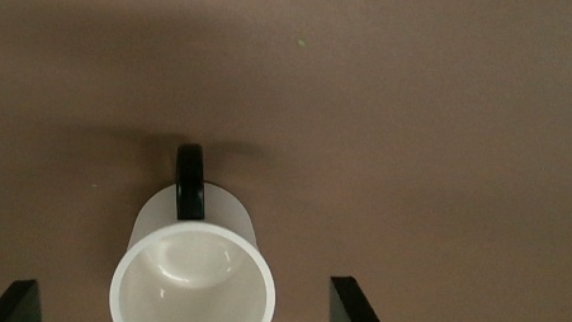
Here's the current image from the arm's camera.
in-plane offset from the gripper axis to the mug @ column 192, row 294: 0.01 m to the left / 0.10 m down.
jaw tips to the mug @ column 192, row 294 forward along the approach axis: 0.19 m.
